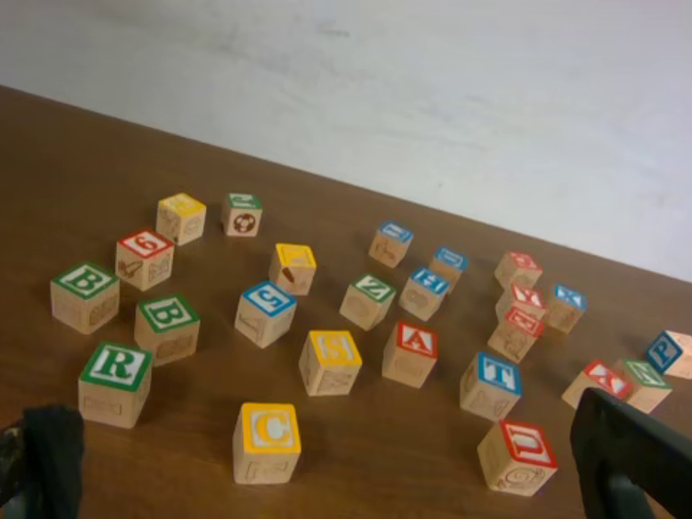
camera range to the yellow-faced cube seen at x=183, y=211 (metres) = 0.398
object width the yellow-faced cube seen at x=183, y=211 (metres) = 0.039
